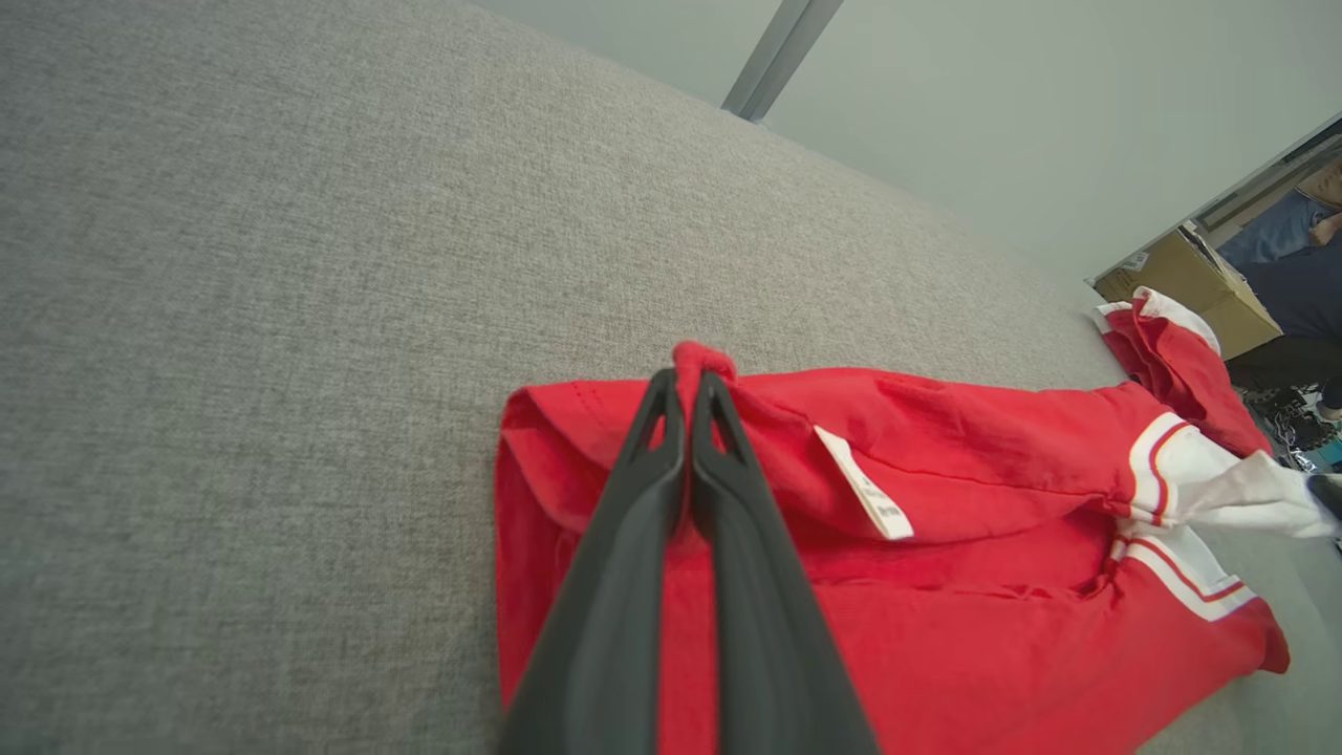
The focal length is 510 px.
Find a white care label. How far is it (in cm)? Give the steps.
Position in the image: (887, 515)
Edge pixels: (815, 425), (903, 537)
Size in pixels = sqrt((903 - 815)^2 + (537 - 425)^2) = 142 px
Physical size: about 4.2 cm
Depth = focal length * physical size / size in pixels = 510 * 4.2 / 142 = 15.1 cm
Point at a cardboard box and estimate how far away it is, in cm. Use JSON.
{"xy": [1176, 265], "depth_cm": 94.2}
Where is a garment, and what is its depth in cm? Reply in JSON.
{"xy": [1041, 625], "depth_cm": 17.6}
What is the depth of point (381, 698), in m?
0.099
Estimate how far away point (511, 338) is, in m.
0.154
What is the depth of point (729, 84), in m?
0.606
